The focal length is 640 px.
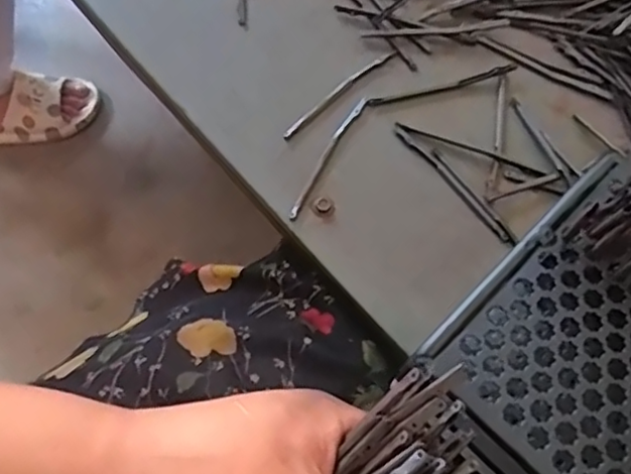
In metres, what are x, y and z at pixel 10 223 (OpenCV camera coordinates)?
(-0.459, -0.020, 0.964)

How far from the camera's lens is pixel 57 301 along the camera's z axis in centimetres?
87.1

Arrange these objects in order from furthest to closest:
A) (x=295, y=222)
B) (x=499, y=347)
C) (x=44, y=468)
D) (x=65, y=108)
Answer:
(x=65, y=108), (x=295, y=222), (x=499, y=347), (x=44, y=468)

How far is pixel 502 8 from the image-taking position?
17.46 inches

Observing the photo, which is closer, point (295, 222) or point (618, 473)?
point (618, 473)

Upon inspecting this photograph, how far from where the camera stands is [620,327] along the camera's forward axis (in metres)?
0.264

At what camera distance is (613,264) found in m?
0.276

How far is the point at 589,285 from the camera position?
27.1cm

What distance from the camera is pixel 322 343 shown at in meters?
0.371

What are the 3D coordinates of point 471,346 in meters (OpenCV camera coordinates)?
(0.062, 0.044, 0.256)

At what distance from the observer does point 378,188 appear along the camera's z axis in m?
0.388

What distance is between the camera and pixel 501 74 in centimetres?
42.0

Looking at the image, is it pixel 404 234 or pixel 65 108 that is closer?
pixel 404 234

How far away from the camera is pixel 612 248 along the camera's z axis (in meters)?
0.278

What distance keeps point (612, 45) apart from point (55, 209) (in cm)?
82.5

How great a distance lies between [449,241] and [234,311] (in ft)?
0.454

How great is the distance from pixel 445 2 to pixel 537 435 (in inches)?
12.25

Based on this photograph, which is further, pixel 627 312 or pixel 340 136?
pixel 340 136

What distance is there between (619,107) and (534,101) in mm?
52

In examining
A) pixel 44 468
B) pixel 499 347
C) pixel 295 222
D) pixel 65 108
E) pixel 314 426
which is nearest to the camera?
pixel 44 468

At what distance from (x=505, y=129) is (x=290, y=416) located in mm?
250

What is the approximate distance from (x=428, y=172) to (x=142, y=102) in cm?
73.9

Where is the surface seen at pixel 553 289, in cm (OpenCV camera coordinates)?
(10.0, 2.2, 26.8)
